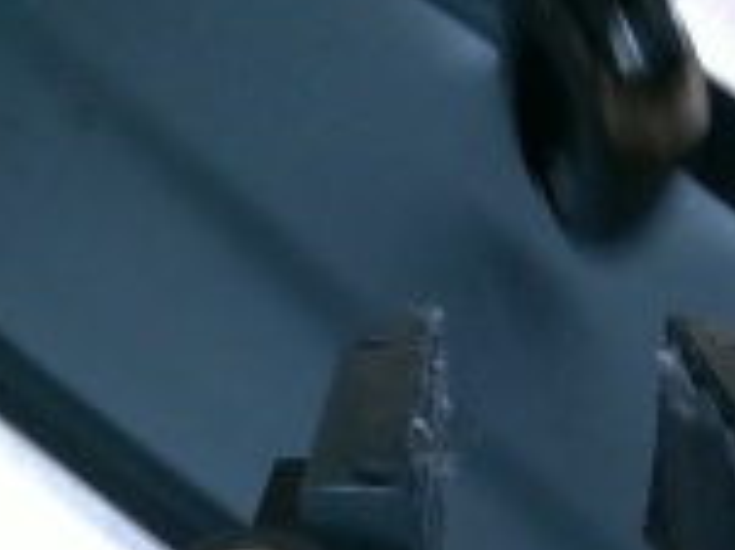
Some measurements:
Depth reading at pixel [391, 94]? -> 27.1 centimetres
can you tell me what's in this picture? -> it's a blurry close-up of two gripper fingers with ragged, shiny inner edges over a flat surface, with a dark, glossy rounded object at the upper right.
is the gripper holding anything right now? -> no, there's nothing between its two fingers.
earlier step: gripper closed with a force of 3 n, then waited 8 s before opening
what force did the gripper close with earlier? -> it closed with a force of 3 n.
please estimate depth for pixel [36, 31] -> 28.5 centimetres
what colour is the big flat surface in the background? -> dull grey-blue
